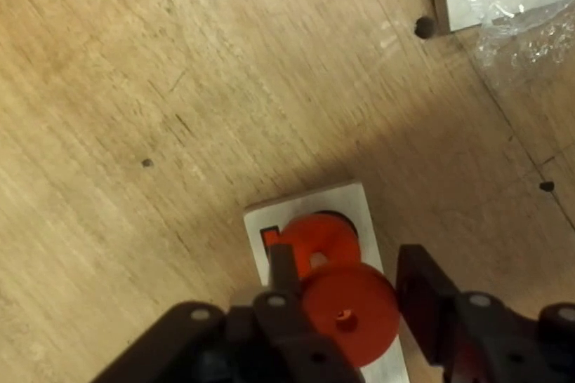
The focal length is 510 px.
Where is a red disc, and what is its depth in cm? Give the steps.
Pixel: (347, 290)
Edges: (316, 268), (391, 344)
Apparent size = √((391 − 316)² + (344 − 268)²) = 107 px
Physical size ≈ 3.3 cm
Depth = focal length × physical size / apparent size = 510 × 3.3 / 107 = 15.7 cm
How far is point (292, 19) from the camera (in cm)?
21.7
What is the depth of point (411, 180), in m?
0.231
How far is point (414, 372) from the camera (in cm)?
25.1
